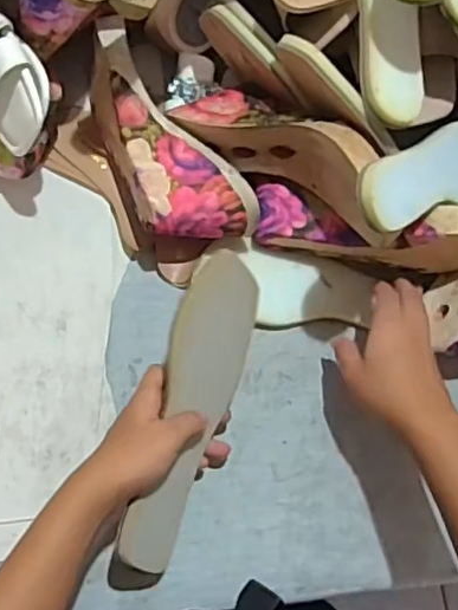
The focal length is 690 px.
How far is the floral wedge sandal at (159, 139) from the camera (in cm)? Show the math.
Endpoints: (95, 25), (252, 232)
True size ≈ 23.1 cm
Size in pixels = √((252 − 95)² + (232 − 25)²) = 260 px
Distance from the camera = focal length × true size / size in pixels = 690 × 23.1 / 260 = 61.3 cm
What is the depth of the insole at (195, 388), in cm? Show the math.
Endpoints: (232, 251), (150, 574)
True size ≈ 25.6 cm
Size in pixels = √((232 − 150)² + (574 − 251)²) = 333 px
Distance from the camera = focal length × true size / size in pixels = 690 × 25.6 / 333 = 53.0 cm
